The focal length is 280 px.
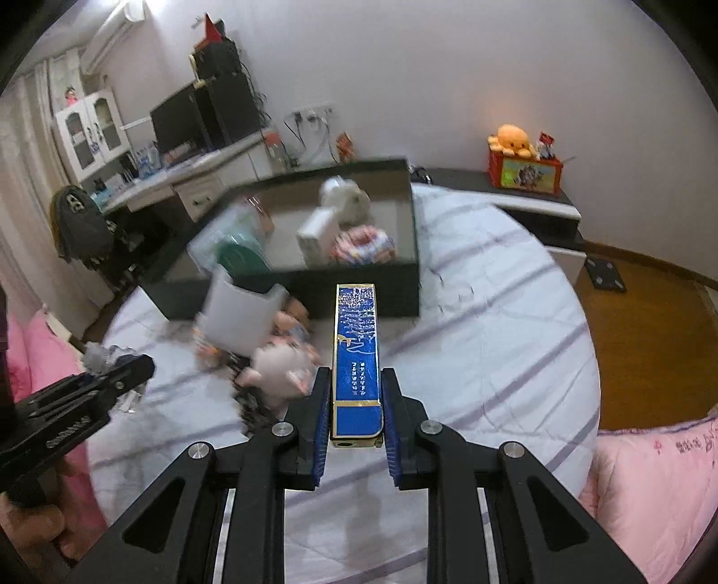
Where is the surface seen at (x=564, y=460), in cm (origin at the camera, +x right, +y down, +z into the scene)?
(12.7, 9.1, 11.1)

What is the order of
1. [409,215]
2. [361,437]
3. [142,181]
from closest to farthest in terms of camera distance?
[361,437]
[409,215]
[142,181]

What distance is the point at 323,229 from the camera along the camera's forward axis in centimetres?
25.7

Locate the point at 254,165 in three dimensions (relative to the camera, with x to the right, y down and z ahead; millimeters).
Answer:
(-488, -697, 1167)

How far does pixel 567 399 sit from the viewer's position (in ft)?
0.446

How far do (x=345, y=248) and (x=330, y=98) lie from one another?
4.213ft

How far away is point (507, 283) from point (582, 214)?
4.900 feet

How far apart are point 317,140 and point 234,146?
0.447m

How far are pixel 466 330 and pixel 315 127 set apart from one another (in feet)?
4.629

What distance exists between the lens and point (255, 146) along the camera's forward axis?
114.2 centimetres

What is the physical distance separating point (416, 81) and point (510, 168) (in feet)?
1.903

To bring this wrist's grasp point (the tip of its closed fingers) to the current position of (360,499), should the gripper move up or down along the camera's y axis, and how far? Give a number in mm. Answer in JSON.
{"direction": "down", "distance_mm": 70}

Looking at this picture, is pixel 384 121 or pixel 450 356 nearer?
pixel 450 356

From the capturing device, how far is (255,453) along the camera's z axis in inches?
2.51

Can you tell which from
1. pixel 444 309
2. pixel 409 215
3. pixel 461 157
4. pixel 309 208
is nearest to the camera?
pixel 444 309

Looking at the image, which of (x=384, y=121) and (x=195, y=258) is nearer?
(x=195, y=258)

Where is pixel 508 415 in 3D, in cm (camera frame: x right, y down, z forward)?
(9.5, 6.6, 14.2)

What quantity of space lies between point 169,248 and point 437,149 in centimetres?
128.1

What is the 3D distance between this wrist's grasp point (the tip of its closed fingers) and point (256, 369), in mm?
71

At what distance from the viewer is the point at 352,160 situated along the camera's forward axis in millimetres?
1258

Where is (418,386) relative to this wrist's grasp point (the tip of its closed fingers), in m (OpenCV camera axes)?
(0.041, 0.014, 0.043)

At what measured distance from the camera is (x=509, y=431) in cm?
13.5

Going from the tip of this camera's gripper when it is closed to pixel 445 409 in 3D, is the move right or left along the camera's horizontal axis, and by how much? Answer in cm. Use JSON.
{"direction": "right", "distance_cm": 5.6}

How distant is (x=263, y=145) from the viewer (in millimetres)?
1194

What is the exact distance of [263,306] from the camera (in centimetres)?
17.0

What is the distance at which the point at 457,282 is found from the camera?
22.8 cm

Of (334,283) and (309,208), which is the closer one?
(334,283)
